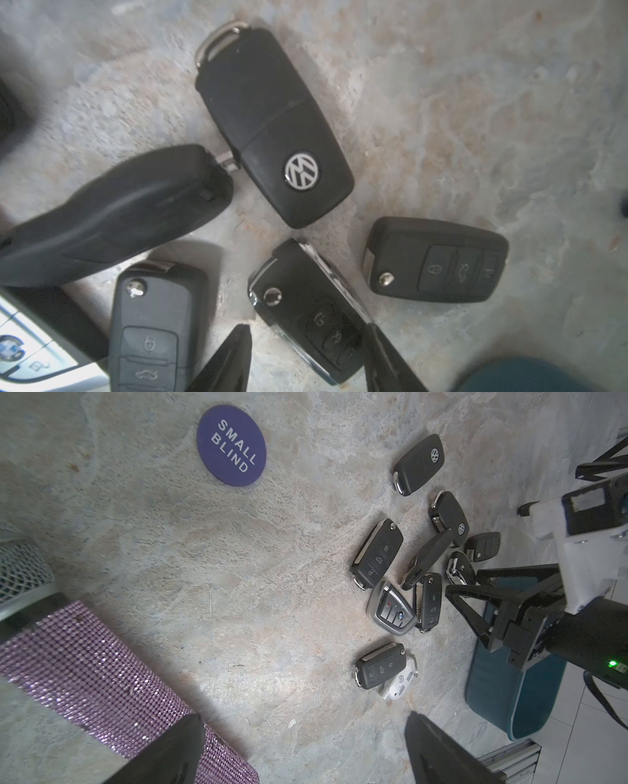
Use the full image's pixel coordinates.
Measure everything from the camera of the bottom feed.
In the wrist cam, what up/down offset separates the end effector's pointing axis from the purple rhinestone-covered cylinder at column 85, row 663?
1.1 cm up
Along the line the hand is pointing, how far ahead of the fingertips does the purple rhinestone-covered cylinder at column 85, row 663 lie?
2.1 cm
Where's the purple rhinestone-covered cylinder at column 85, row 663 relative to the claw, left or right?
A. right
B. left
B.
